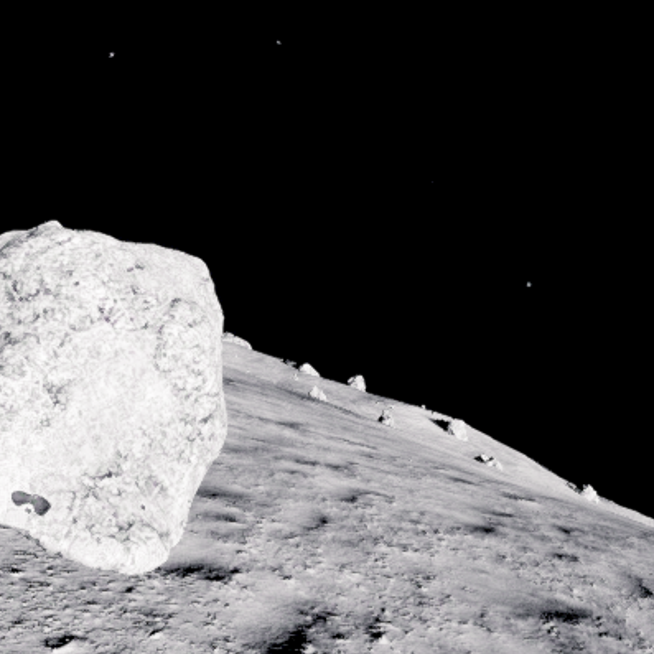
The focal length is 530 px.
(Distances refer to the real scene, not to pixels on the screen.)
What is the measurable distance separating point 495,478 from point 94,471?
637 inches

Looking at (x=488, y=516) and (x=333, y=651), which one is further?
(x=488, y=516)

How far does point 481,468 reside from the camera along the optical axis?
58.2 feet

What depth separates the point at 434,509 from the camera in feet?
28.7

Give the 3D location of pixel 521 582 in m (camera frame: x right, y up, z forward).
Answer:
(2.31, -3.05, 6.41)

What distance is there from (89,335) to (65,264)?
0.18 m

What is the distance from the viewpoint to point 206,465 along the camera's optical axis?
4.50ft

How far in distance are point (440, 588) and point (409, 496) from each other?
11.8 ft

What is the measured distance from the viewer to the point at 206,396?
1349 millimetres

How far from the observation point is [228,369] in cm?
2410

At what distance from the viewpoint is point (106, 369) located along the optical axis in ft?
3.74

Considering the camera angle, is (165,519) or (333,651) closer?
(165,519)

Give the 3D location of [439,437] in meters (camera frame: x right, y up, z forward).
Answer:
(15.58, -15.50, 74.33)

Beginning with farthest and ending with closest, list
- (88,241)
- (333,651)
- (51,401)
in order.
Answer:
1. (333,651)
2. (88,241)
3. (51,401)

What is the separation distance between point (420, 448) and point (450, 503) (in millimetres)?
7285

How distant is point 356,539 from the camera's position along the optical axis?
6287mm

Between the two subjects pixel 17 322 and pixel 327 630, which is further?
pixel 327 630

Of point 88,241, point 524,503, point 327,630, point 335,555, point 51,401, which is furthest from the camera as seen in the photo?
point 524,503

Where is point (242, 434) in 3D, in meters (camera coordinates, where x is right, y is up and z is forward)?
(-1.66, -2.12, 10.42)

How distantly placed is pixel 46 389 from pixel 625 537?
42.1 ft

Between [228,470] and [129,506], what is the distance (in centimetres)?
680

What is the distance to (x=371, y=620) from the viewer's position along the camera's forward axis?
4500mm

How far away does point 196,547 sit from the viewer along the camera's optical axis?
4.87 m
